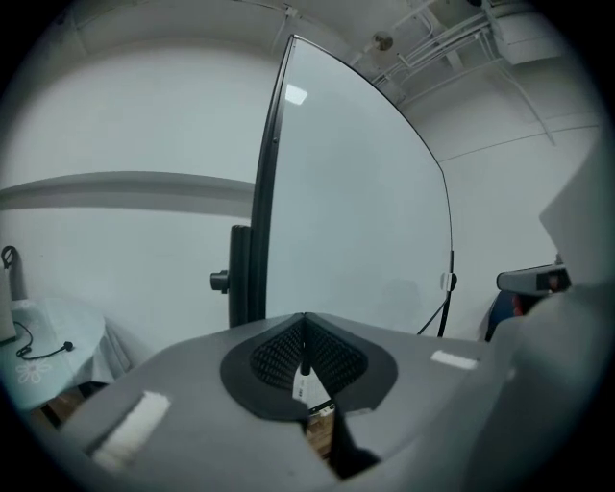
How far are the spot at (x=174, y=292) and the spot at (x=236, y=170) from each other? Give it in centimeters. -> 68.0 centimeters
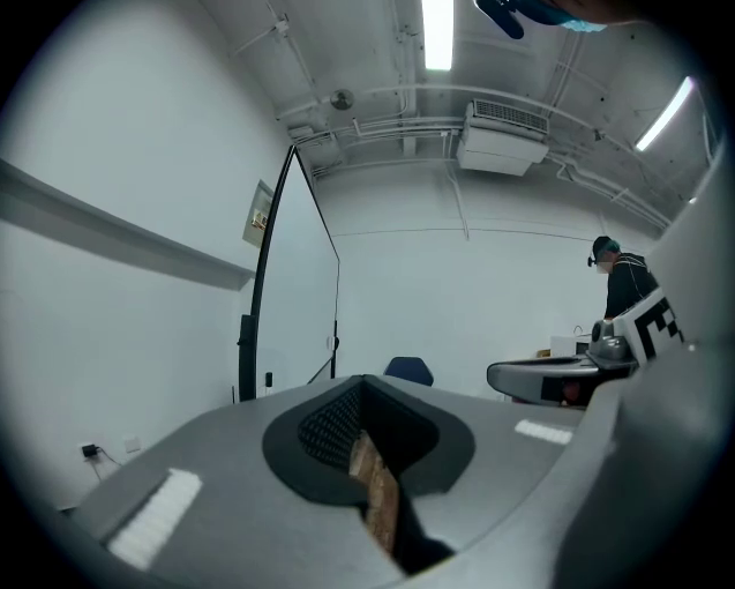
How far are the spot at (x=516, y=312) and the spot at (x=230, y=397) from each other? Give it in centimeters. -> 279.0 centimeters
